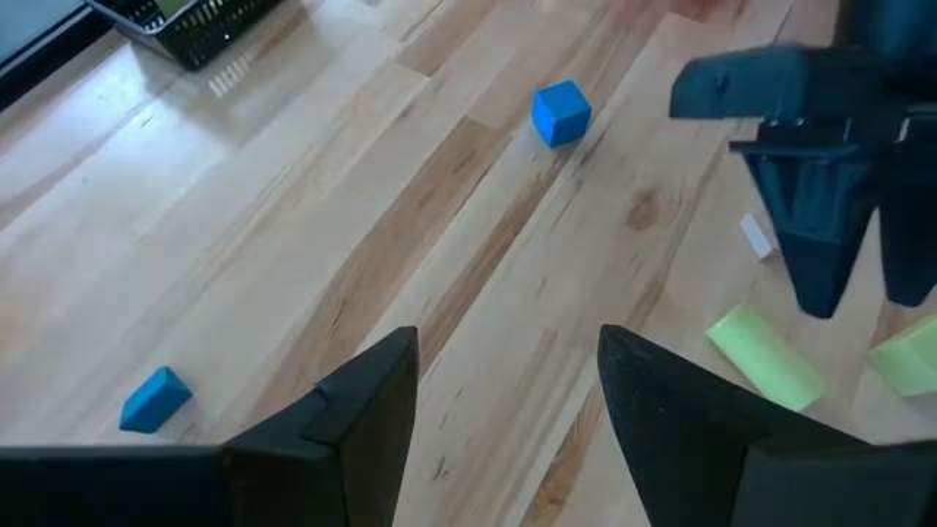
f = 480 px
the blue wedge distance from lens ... 0.26 m
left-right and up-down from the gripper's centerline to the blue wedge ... left by 0.19 m, down by 0.10 m
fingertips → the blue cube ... 0.26 m
